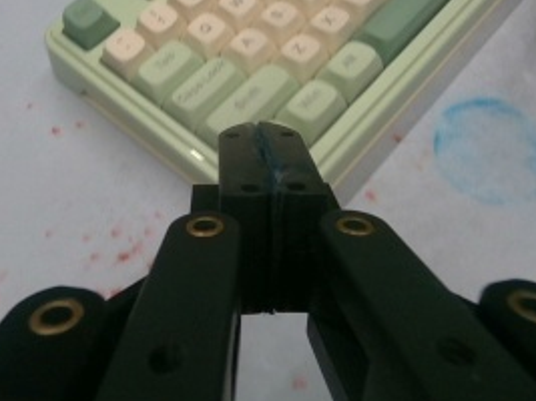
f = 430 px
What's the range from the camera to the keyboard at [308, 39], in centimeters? 17 cm.
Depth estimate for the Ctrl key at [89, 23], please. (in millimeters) 183 mm.
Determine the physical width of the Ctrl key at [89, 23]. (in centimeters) 2 cm.
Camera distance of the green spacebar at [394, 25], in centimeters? 17 cm.
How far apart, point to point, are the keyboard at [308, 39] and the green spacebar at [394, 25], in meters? 0.03 m.
